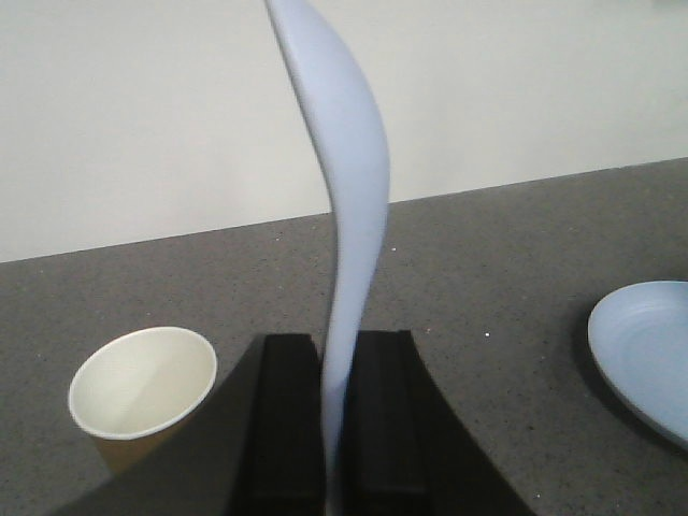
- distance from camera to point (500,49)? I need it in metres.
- About 0.703 metres
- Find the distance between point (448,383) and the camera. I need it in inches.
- About 19.2 inches
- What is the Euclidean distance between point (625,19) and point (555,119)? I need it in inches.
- About 6.0 inches
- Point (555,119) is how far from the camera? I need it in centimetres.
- About 77.7 centimetres
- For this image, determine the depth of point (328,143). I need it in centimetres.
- About 8.9 centimetres
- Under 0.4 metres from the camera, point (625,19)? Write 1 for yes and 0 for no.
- 0
